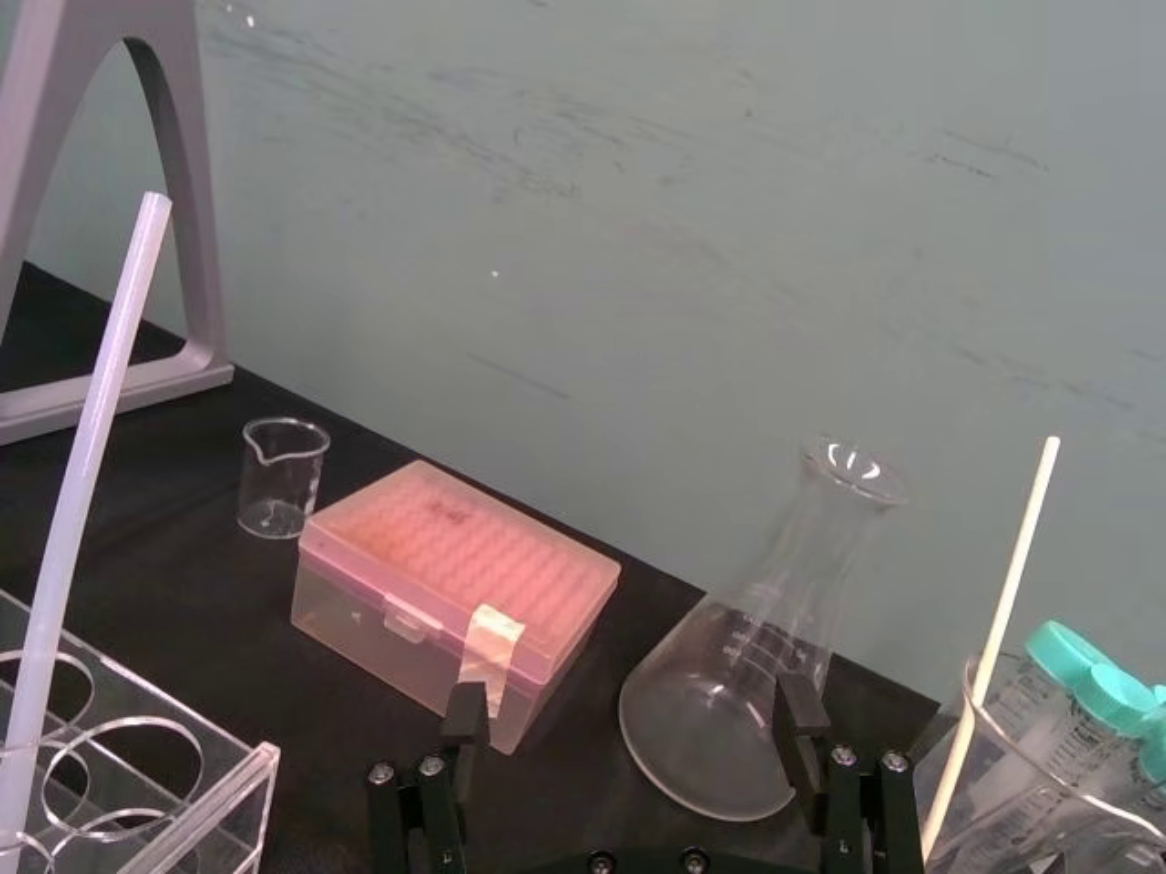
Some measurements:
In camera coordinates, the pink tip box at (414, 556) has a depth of 29cm.
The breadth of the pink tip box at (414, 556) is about 12cm.
